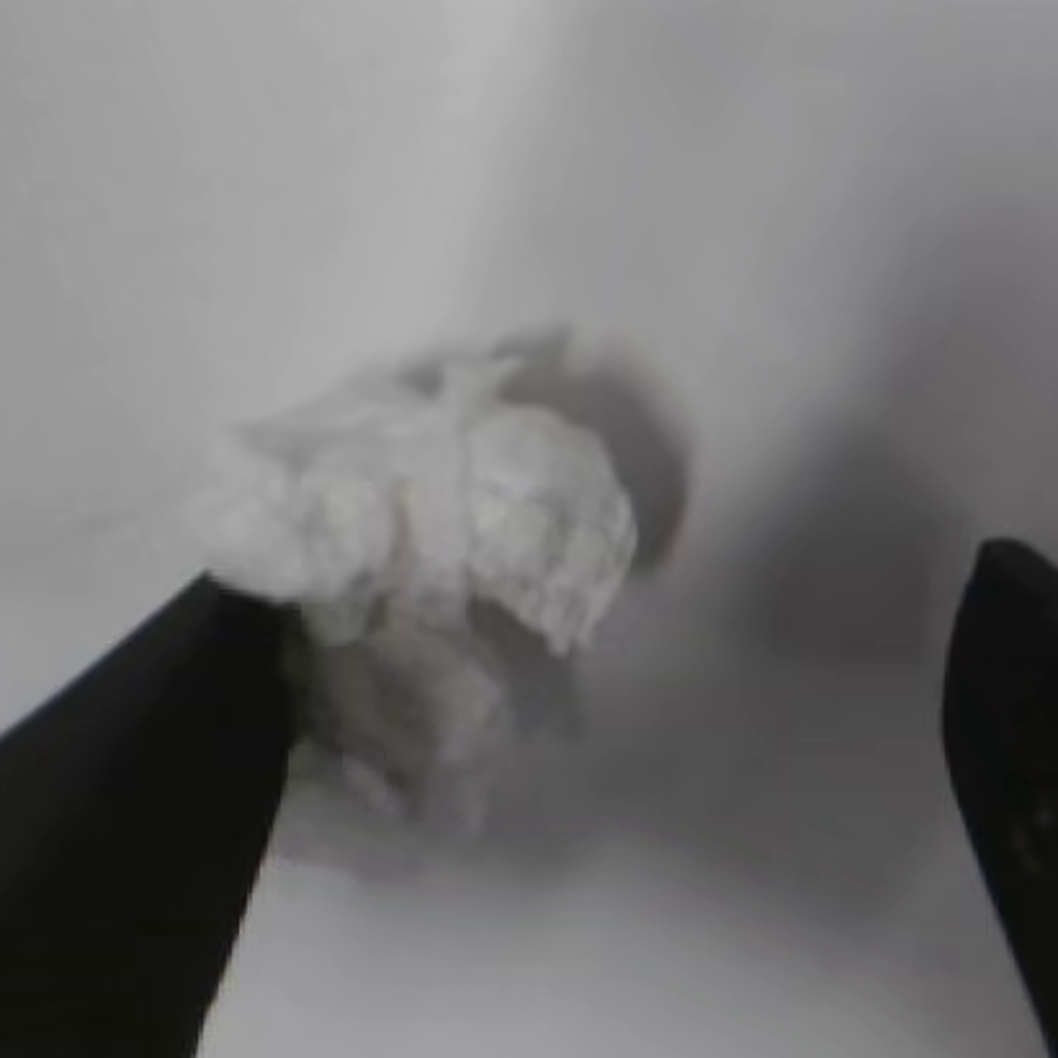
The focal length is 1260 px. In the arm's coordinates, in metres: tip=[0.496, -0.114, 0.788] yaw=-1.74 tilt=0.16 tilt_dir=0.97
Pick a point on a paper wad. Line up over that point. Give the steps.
Paper wad: pixel (428, 547)
Going straight down, the gripper lands at: (642, 576)
Error right in the picture ≈ -0.018 m
Error up in the picture ≈ 0.012 m
Picture right, in the arm's axes = (cos(yaw), sin(yaw)) = (cos(-1.74), sin(-1.74)) = (-0.168, -0.986)
Picture up, in the arm's axes = (-sin(yaw), cos(yaw)) = (0.986, -0.168)
Move = error right * picture right + error up * picture up = -0.018 * (-0.168, -0.986) + 0.012 * (0.986, -0.168) = (0.015, 0.016) m
Goal = tip + move = (0.496, -0.114) + (0.015, 0.016) = (0.511, -0.098) m
Distance to move = sqrt(0.015^2 + 0.016^2) = 0.022 m
Lined up before the move (within 0.02 m)? 0.022 >= 0.02, so no
